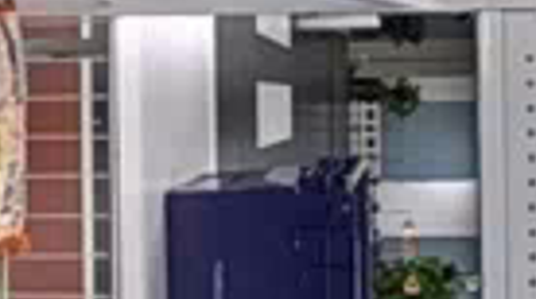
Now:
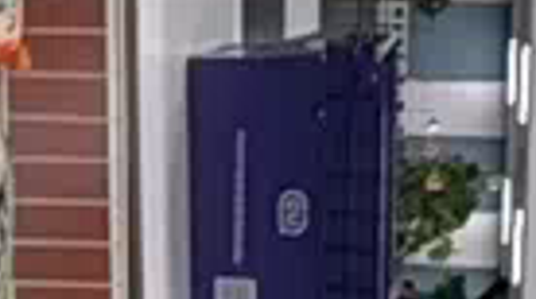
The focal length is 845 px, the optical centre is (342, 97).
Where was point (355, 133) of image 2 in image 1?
[329, 263]
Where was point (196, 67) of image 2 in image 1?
[173, 202]
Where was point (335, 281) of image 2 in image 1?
out of view
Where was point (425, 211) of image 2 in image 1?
out of view
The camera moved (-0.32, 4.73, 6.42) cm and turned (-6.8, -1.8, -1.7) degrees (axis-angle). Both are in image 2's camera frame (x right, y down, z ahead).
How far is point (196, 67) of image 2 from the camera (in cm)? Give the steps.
Same point in image 1: (173, 202)
Lens distortion: small
Corrected for the turn = (173, 202) rotated by (6.8, 1.8, 1.7) degrees = (200, 96)
Disparity in y = 96 - 67 = 29 px
Pixels from centre = 96 - 97 = -1 px
Depth = (focal length · move down - pixels from centre · move ahead) / disparity = (845 · 4.73 - (-1) · 6.42) / 29 = (3996.85 - (-6.42)) / 29 = 4003.27 / 29 = 138.0 cm
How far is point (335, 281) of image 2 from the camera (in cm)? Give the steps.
Same point in image 1: out of view, so can't triangulate
Depth ≈ 137.1 cm
